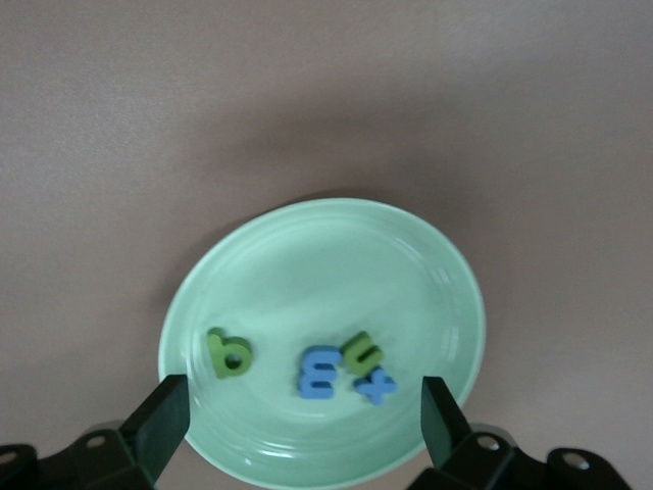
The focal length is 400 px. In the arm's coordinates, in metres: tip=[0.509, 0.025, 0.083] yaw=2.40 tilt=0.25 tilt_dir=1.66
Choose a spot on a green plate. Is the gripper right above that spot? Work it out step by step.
Green plate: at (327, 306)
Where the gripper would land: (286, 312)
Gap right in the picture ≈ 0.026 m
Gap up in the picture ≈ 0.001 m
Picture right, in the arm's axes = (cos(yaw), sin(yaw)) = (cos(2.40), sin(2.40)) = (-0.737, 0.675)
Picture up, in the arm's axes = (-sin(yaw), cos(yaw)) = (-0.675, -0.737)
Move = gap right · picture right + gap up · picture up = 0.026 · (-0.737, 0.675) + 0.001 · (-0.675, -0.737) = (-0.020, 0.017) m
Goal = tip + move = (0.509, 0.025) + (-0.020, 0.017) = (0.489, 0.042) m
Distance to move = √((-0.020)² + 0.017²) = 0.026 m
Lined up (within 0.02 m)? 0.026 ≥ 0.02, so no
